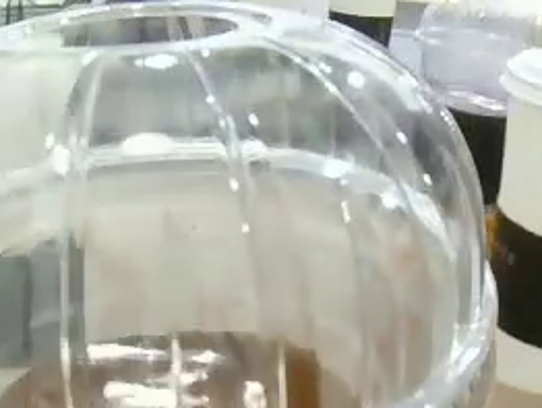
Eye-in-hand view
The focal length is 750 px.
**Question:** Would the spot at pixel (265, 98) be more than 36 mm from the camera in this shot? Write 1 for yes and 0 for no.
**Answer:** 1

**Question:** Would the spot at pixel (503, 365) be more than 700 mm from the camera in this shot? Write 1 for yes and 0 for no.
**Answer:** 0

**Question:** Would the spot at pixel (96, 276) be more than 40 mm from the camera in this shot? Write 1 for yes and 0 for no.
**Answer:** 1

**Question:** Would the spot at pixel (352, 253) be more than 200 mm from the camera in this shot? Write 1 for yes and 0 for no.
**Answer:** 0

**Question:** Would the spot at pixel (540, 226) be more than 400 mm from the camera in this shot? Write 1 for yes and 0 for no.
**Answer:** 0

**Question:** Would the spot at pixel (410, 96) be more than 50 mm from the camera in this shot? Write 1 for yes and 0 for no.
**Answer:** 1

